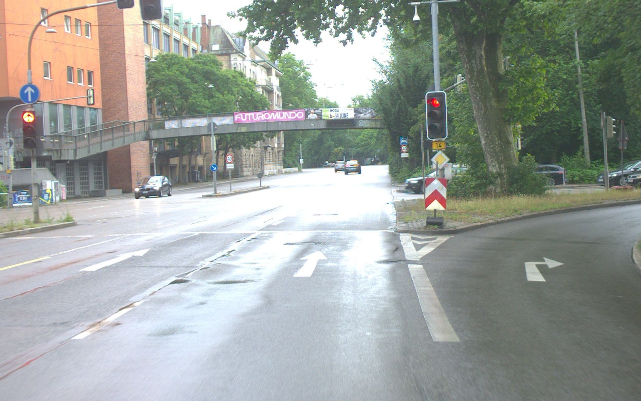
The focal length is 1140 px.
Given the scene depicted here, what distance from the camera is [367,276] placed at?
16.3 meters

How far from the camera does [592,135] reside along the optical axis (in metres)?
78.7

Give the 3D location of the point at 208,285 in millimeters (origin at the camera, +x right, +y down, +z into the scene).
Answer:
(-1460, 1177, 15228)

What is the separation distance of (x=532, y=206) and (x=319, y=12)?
1039 cm

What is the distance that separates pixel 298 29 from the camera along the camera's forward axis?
40138 mm

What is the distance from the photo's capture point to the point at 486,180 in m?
44.8

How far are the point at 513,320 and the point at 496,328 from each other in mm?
764

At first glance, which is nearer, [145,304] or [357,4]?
[145,304]

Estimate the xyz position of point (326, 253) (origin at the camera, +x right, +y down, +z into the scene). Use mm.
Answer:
(150, 1023, 20707)

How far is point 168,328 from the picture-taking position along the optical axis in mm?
11140

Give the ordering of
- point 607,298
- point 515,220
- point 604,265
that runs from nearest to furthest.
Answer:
point 607,298
point 604,265
point 515,220

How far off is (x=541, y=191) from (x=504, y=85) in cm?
471

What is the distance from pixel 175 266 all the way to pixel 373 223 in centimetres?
1296

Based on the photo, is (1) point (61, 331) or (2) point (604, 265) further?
(2) point (604, 265)

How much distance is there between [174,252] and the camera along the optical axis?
836 inches

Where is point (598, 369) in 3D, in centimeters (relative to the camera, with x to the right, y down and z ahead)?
(216, 133, 883)

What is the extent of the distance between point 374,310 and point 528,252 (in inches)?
396

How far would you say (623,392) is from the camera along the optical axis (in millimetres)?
7898

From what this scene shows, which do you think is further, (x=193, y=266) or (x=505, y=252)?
(x=505, y=252)

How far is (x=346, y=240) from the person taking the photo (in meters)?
23.6

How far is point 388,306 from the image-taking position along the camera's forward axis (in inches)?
509

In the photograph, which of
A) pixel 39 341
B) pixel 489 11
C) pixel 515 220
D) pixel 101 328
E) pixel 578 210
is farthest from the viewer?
pixel 489 11

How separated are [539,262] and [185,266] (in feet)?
19.7
